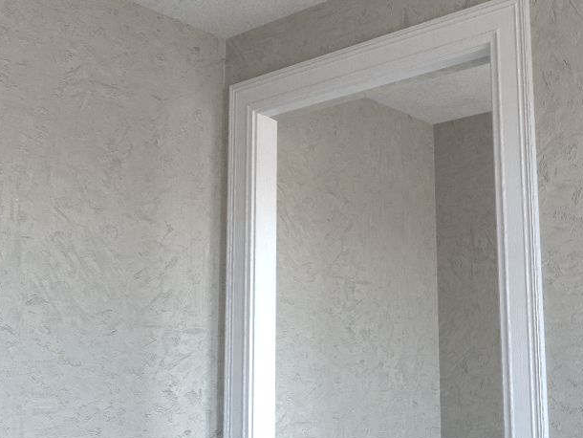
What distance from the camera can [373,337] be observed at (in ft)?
19.8

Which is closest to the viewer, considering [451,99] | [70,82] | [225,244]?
[70,82]

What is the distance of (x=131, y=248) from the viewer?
4542mm

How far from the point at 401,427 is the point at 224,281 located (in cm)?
204

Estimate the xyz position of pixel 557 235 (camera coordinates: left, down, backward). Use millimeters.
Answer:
(-1140, 72, -3615)

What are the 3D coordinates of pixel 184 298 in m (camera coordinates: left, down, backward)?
(0.60, 0.45, -4.77)

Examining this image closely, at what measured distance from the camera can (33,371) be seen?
4.03m

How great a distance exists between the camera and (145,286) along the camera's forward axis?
458 centimetres

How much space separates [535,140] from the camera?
12.3ft

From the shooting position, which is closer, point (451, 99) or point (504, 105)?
point (504, 105)

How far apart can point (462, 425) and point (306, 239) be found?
79.8 inches

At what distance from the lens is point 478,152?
6.66 m

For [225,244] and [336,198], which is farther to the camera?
[336,198]

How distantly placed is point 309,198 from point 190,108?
112cm

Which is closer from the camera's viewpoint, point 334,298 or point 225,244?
point 225,244

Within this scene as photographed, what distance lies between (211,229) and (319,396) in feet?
4.54

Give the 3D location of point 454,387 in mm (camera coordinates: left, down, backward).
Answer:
(-1258, 1303, -6494)

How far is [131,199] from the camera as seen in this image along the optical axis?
15.0 ft

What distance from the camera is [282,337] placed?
5.33 metres

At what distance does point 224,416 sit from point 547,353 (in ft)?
6.47

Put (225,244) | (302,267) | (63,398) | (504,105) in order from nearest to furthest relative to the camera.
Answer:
(504,105)
(63,398)
(225,244)
(302,267)

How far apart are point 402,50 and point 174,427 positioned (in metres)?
2.35

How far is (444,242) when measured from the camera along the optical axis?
22.1 feet
